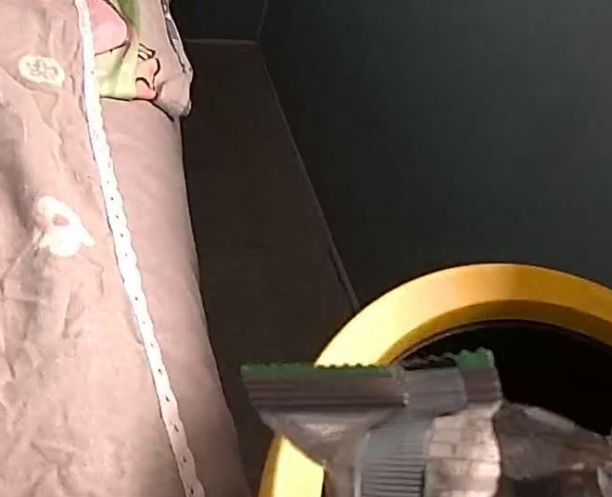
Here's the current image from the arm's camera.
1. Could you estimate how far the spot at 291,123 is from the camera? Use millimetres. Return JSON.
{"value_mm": 1342}
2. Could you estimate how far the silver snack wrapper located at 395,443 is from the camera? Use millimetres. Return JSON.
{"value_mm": 87}
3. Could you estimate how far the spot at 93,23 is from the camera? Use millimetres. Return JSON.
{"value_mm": 488}
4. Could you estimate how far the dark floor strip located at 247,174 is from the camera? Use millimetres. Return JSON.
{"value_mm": 1192}
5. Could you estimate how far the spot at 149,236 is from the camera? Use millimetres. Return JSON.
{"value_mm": 352}
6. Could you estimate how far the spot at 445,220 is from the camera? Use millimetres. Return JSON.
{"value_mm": 706}
